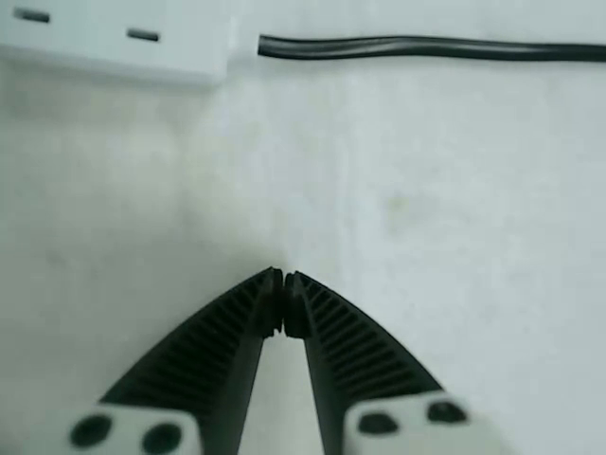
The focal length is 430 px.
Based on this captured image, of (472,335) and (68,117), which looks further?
(472,335)

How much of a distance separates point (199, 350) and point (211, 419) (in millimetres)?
19

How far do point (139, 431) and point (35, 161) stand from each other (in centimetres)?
10.8

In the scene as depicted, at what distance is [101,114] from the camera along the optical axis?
0.465 ft

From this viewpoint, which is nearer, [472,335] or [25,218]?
[25,218]

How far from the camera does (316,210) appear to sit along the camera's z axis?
0.524 ft

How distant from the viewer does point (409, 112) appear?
161 millimetres

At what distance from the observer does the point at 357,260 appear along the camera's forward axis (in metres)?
0.17

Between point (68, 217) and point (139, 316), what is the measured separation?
4.1 cm

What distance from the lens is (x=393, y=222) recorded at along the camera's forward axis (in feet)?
0.55

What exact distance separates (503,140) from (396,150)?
4.5 centimetres

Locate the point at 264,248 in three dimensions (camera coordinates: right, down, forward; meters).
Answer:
(-0.017, 0.008, 0.158)

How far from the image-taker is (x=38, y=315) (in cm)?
14.8

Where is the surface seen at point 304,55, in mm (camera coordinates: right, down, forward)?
(-2, -59, 148)

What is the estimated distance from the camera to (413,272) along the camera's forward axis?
17.1 centimetres

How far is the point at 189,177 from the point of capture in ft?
0.49

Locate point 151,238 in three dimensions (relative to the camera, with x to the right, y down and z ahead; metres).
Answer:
(-0.056, 0.004, 0.150)

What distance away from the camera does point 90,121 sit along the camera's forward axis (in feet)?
0.46

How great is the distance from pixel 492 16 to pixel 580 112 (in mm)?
54

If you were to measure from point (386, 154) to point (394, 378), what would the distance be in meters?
0.10
